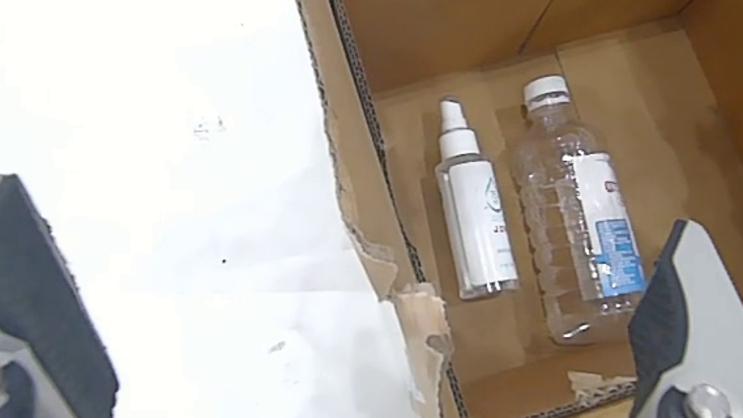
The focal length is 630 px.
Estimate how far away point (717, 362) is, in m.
0.09
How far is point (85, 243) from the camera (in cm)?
44.1
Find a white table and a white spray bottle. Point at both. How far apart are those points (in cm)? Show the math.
White table: pixel (5, 22), depth ~ 47.3 cm
White spray bottle: pixel (478, 210), depth ~ 41.6 cm
Offset in the image plane ~ 38.0 cm
Depth offset = 47.3 - 41.6 = 5.7 cm
Total distance = sqrt(offset in the image plane**2 + depth offset**2) = sqrt(38.0**2 + 5.7**2) = 38.4 cm
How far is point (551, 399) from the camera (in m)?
0.30
